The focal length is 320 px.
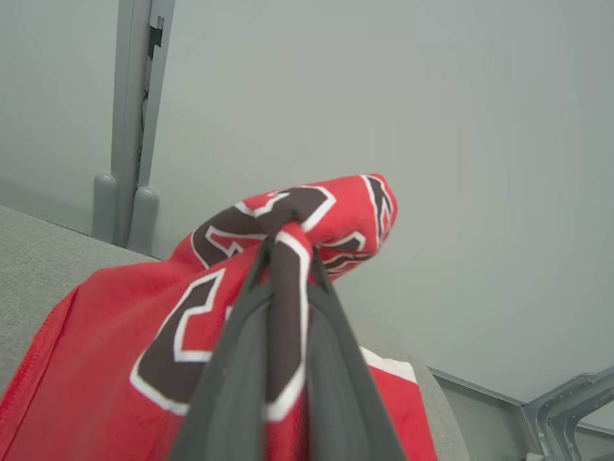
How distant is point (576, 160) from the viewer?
457 mm

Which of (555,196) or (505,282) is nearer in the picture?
(555,196)

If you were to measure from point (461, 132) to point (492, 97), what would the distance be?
5.4 centimetres

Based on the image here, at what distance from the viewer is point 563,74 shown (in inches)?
15.49

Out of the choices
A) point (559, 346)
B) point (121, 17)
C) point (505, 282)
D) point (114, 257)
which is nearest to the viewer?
point (114, 257)

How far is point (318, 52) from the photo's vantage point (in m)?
0.390

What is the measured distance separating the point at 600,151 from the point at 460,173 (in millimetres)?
191

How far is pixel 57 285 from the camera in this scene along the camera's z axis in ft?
0.731

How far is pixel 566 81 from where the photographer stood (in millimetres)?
398

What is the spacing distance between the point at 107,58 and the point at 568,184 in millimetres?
688

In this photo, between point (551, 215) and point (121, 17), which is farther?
point (551, 215)

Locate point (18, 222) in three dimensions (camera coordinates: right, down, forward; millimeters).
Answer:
(-254, -7, 255)

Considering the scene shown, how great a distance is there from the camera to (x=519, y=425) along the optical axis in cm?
72.7

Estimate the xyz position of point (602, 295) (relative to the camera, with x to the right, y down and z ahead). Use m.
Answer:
(0.565, 0.125, 0.606)

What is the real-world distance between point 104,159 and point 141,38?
7.95 inches

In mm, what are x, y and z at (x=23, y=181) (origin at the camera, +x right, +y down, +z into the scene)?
(-494, -85, 505)

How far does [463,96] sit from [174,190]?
0.457 m

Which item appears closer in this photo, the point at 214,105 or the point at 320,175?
the point at 214,105

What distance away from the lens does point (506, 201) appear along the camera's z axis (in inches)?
19.76

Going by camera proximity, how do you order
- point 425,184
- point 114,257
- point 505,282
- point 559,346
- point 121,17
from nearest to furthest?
1. point 114,257
2. point 121,17
3. point 425,184
4. point 505,282
5. point 559,346

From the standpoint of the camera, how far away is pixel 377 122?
0.439m

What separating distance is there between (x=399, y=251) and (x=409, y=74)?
292 millimetres

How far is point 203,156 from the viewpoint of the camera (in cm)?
47.9
